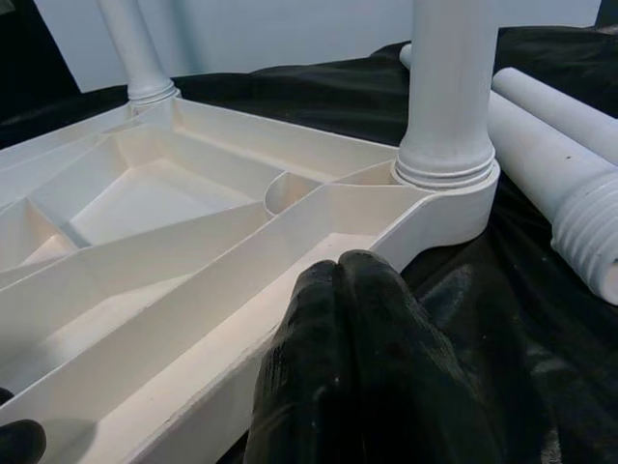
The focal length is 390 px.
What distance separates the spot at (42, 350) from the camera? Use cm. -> 18.8 centimetres
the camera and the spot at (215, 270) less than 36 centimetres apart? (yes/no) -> Yes
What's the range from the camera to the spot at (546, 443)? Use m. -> 0.127 metres
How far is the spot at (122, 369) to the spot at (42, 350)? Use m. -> 0.063 metres
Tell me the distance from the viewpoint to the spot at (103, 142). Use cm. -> 33.0 centimetres
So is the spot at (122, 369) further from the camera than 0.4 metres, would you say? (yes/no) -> No
